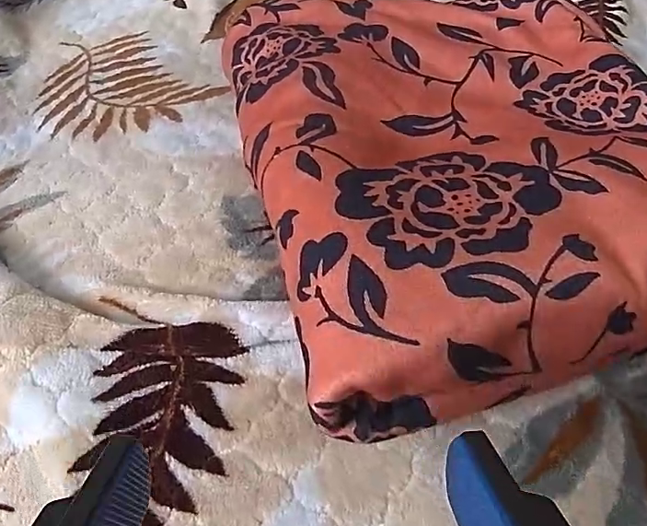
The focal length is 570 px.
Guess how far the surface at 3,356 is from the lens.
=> 251mm
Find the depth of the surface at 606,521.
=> 192mm
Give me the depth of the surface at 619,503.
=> 196mm
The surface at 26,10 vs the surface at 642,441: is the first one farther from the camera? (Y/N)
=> Y
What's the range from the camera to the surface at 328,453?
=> 224mm
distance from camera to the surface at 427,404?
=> 207mm
